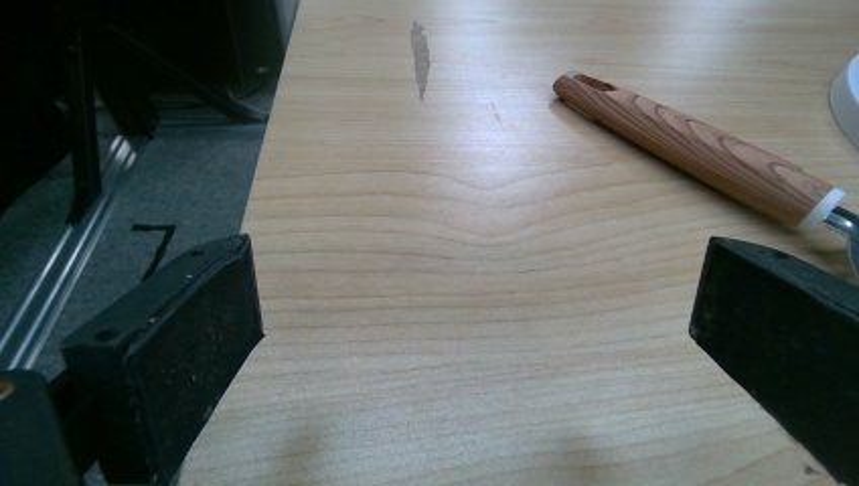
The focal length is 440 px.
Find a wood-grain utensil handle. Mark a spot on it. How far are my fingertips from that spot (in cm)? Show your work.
Where the fingertips would meet: at (468, 250), depth ≈ 11.2 cm
Wood-grain utensil handle: at (738, 167), depth ≈ 16.5 cm
Ahead = object depth - fingertip depth = 16.5 - 11.2 = 5.3 cm
Right of the fingertips ≈ 10.7 cm
Down from the fingertips ≈ -3.1 cm
Straight-line distance = √(ahead² + right² + down²) = √(5.3² + 10.7² + (-3.1)²) = 12.3 cm
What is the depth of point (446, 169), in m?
0.18
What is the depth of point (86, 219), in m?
1.03
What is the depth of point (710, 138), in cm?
17.3
